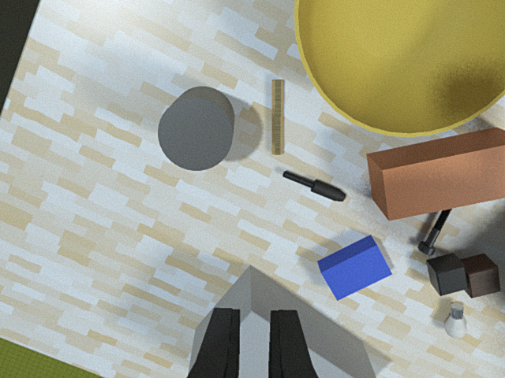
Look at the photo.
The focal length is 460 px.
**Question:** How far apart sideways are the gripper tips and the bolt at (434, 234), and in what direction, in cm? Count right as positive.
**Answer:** +16.4

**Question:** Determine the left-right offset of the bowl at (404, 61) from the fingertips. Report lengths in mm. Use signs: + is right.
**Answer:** +120

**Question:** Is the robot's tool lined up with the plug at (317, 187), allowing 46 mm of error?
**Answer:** Nope.

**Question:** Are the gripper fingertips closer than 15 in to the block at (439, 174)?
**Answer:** Yep.

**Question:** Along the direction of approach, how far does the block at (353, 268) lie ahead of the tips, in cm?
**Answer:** 28.2

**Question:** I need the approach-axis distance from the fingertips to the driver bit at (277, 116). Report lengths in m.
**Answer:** 0.296

